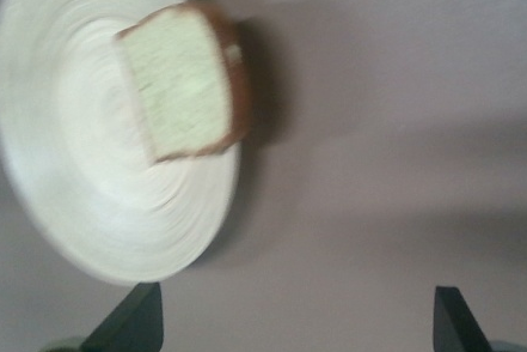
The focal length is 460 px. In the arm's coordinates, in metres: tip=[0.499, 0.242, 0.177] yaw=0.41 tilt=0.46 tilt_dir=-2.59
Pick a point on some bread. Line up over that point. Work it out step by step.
Bread: at (182, 52)
Going straight down, the gripper lands at: (428, 170)
Error right in the picture ≈ -0.178 m
Error up in the picture ≈ 0.084 m
Picture right, in the arm's axes = (cos(yaw), sin(yaw)) = (cos(0.41), sin(0.41)) = (0.917, 0.399)
Picture up, in the arm's axes = (-sin(yaw), cos(yaw)) = (-0.399, 0.917)
Move = error right · picture right + error up · picture up = -0.178 · (0.917, 0.399) + 0.084 · (-0.399, 0.917) = (-0.197, 0.006) m
New position = tip + move = (0.499, 0.242) + (-0.197, 0.006) = (0.302, 0.248) m
Distance to move = √((-0.197)² + 0.006²) = 0.197 m
Lined up to begin with (within 0.02 m)? 0.197 ≥ 0.02, so no
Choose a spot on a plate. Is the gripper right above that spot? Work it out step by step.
Plate: at (132, 219)
Going straight down, the gripper lands at: (428, 170)
Error right in the picture ≈ -0.291 m
Error up in the picture ≈ -0.078 m
Picture right, in the arm's axes = (cos(yaw), sin(yaw)) = (cos(0.41), sin(0.41)) = (0.917, 0.399)
Picture up, in the arm's axes = (-sin(yaw), cos(yaw)) = (-0.399, 0.917)
Move = error right · picture right + error up · picture up = -0.291 · (0.917, 0.399) + (-0.078) · (-0.399, 0.917) = (-0.236, -0.188) m
New position = tip + move = (0.499, 0.242) + (-0.236, -0.188) = (0.263, 0.054) m
Distance to move = √((-0.236)² + (-0.188)²) = 0.302 m
Lined up (within 0.02 m)? 0.302 ≥ 0.02, so no
